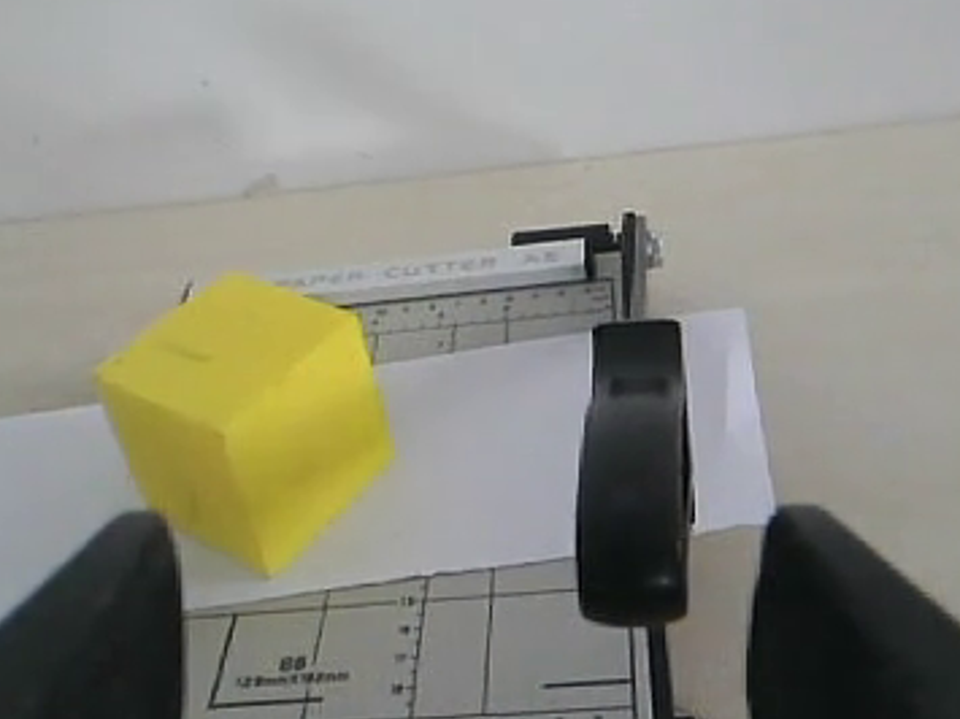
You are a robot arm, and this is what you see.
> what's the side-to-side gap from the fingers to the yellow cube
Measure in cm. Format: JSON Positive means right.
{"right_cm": -6.2}
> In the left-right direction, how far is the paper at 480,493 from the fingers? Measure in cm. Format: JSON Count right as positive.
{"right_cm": 0.6}
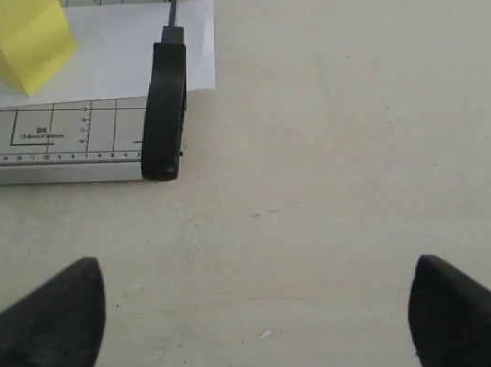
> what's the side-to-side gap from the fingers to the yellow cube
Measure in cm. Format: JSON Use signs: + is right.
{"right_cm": -17.5}
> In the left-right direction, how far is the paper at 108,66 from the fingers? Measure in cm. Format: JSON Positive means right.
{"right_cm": -13.0}
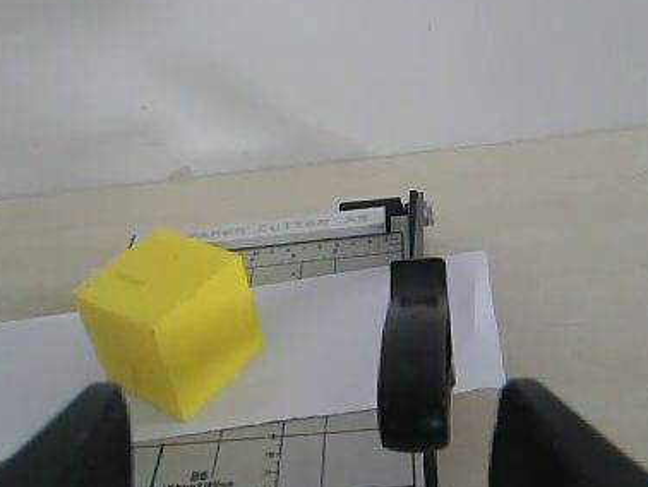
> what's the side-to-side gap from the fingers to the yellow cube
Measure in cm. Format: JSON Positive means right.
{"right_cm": -6.2}
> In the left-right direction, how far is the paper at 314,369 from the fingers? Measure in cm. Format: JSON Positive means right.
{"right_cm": 0.3}
